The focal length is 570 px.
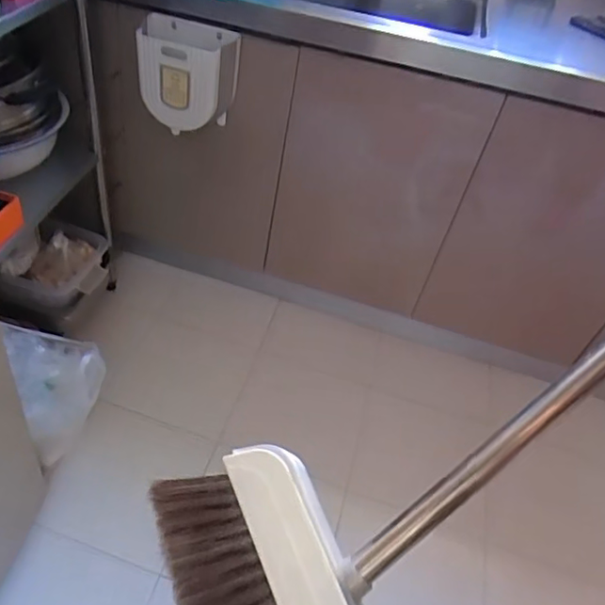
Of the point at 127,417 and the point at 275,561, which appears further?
the point at 127,417

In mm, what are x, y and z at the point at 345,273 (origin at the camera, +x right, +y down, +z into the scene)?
(190, -134, 2572)

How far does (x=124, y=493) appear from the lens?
1.111 meters

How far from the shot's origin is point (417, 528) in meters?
0.424

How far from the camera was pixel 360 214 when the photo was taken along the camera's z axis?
2.433 m

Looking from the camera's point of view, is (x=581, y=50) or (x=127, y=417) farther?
(x=127, y=417)

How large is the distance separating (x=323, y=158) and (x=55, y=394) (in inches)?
57.96

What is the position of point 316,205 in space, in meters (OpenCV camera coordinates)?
(0.055, -0.404, 2.338)

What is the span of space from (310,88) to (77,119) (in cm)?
92.5

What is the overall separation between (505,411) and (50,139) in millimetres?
1252

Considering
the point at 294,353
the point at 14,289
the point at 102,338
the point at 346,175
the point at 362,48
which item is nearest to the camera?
the point at 362,48

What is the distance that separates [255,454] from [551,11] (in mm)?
1237

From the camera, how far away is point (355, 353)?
1.587 meters

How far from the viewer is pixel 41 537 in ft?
3.476

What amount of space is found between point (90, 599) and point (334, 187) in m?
1.708

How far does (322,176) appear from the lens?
7.363 ft

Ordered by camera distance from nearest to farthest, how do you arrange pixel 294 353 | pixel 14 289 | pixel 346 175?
pixel 14 289
pixel 294 353
pixel 346 175

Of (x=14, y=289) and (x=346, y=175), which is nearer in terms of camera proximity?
(x=14, y=289)

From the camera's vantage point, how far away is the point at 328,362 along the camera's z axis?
1.572 metres

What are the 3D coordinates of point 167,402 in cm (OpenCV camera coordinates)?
(-35.4, 26.0, 147.4)

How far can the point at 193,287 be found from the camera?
5.129ft

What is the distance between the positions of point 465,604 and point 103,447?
2.504 ft

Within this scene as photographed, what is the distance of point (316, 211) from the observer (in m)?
2.359
